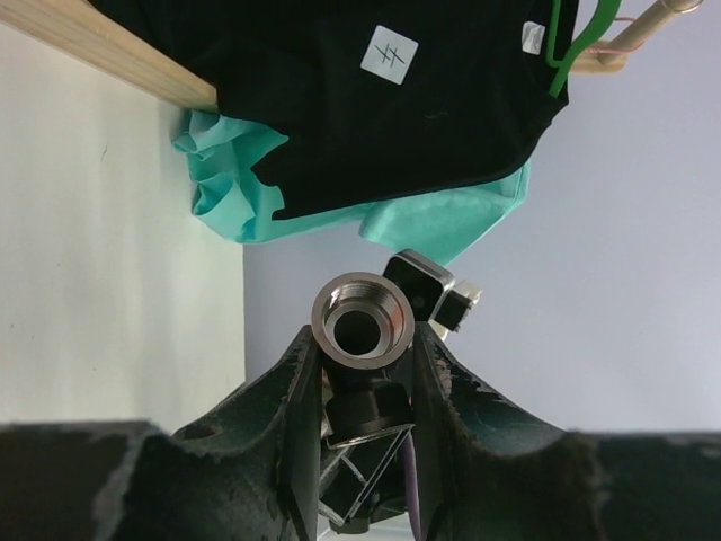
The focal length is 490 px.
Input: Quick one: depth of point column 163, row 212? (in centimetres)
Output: Roughly 53.6 centimetres
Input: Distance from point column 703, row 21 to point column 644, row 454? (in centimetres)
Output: Roughly 96.6 centimetres
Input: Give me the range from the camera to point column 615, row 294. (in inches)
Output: Roughly 31.0 inches
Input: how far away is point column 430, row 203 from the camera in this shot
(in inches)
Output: Roughly 23.7 inches
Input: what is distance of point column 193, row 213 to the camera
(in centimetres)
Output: Roughly 60.9 centimetres
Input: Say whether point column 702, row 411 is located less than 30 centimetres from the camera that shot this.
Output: No
